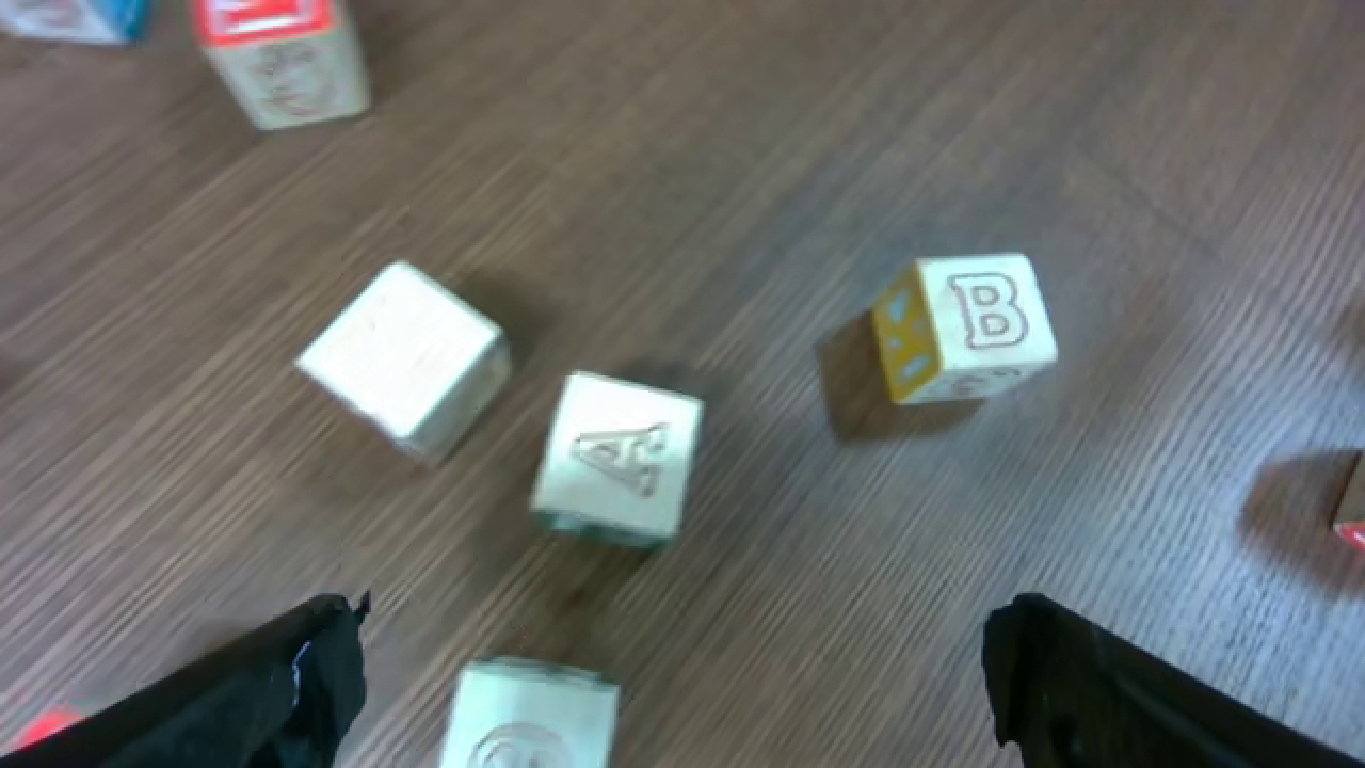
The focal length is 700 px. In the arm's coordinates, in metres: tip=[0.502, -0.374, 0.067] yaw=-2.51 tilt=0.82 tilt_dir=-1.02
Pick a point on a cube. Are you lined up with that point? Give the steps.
Cube: pixel (619, 453)
Where the gripper would land, going straight down: (652, 634)
Gap right in the image: about -0.008 m
Gap up in the image: about 0.036 m
Image right, in the arm's axes = (cos(yaw), sin(yaw)) = (cos(-2.51), sin(-2.51)) = (-0.807, -0.590)
Image up, in the arm's axes = (-sin(yaw), cos(yaw)) = (0.590, -0.807)
Move = gap right * image right + gap up * image up = -0.008 * (-0.807, -0.590) + 0.036 * (0.590, -0.807) = (0.028, -0.024) m
New position = tip + move = (0.502, -0.374) + (0.028, -0.024) = (0.530, -0.398) m
Length of the move = sqrt(0.028^2 + (-0.024)^2) = 0.037 m
Lined up (within 0.02 m)? 0.037 >= 0.02, so no
